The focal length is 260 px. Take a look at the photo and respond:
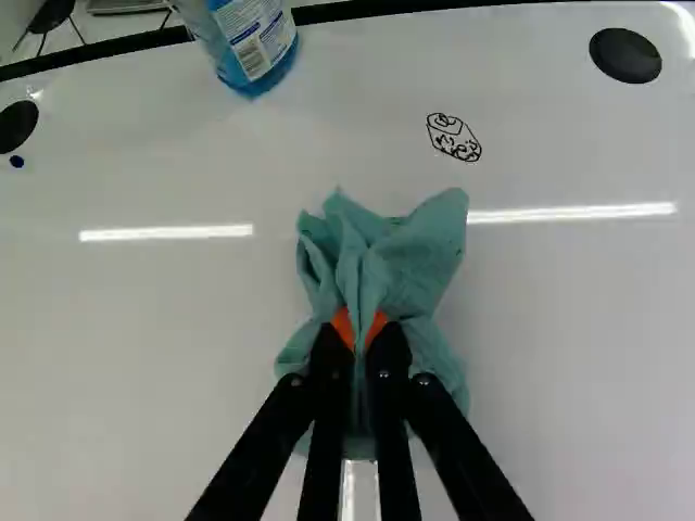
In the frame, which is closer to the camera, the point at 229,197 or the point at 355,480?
the point at 355,480

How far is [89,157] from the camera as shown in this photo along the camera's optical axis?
32.0 cm

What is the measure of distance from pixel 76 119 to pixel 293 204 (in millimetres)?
337

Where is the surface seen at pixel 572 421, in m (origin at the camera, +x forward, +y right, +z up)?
(0.224, 0.191, -0.135)

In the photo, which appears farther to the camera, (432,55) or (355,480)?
(432,55)

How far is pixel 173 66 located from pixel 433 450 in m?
0.508

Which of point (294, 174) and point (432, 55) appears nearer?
point (294, 174)

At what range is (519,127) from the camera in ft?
0.954

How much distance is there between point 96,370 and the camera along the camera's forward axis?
26.0 centimetres

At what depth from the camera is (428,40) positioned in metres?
0.326

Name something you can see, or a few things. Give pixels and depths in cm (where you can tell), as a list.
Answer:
- small black drawing (454,138): 29.3 cm
- towel (397,267)

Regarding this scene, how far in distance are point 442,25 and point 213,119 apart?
31.7cm

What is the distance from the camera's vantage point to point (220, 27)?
0.245m

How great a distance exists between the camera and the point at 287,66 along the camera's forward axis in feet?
1.059

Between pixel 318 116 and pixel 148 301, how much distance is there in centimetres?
28.3

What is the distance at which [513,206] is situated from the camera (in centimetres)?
27.1

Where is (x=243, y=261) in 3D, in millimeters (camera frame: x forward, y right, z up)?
(277, -121, 9)

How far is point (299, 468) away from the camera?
0.746 ft
